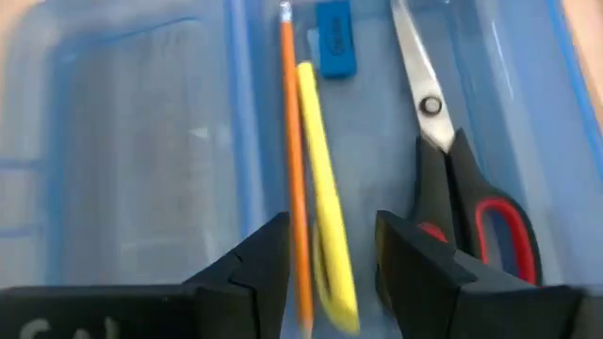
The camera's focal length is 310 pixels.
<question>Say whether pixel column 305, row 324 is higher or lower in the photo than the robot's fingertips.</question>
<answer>lower</answer>
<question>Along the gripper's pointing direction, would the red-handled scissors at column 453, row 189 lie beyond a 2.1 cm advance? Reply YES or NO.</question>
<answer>YES</answer>
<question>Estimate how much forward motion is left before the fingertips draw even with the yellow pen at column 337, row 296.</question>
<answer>0.006 m</answer>
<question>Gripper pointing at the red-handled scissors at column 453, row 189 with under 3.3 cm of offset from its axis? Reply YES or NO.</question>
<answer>NO</answer>
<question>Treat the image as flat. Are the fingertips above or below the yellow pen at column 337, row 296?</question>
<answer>above</answer>
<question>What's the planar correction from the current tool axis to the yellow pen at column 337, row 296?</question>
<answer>0.004 m to the right; 0.037 m down</answer>
